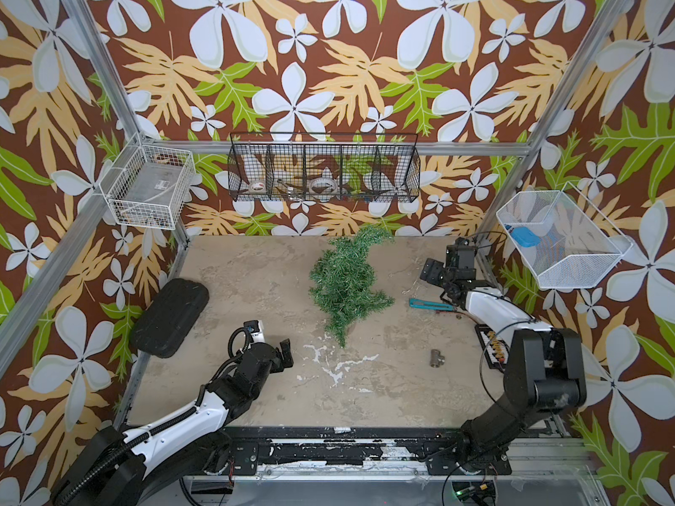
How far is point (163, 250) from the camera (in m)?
1.123
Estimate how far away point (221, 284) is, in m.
1.093
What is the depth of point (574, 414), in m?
0.811
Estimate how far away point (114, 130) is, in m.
0.848
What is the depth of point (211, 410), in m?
0.571
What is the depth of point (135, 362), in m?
0.960
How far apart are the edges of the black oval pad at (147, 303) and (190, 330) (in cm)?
16.4
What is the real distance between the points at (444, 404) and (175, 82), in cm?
113.1
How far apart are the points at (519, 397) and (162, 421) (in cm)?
57.5
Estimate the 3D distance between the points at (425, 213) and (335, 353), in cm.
65.0
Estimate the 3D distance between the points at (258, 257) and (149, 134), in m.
0.522
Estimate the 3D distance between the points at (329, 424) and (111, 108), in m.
1.031
